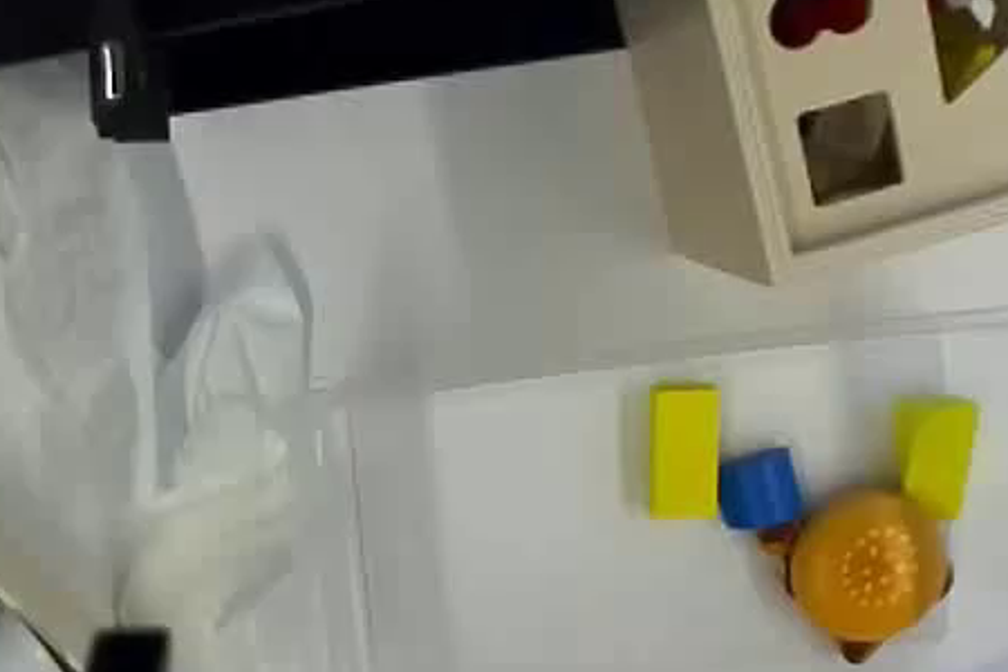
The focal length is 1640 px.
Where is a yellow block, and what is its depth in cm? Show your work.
Location: (684, 404)
Edges: (683, 386), (683, 518)
Apparent span = 518 - 386 = 132 px
Actual span ~ 6.1 cm
Distance = focal length * actual span / apparent span = 1640 * 6.1 / 132 = 75.8 cm
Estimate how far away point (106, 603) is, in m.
0.765
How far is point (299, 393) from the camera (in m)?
0.746
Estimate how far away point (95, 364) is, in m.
0.687
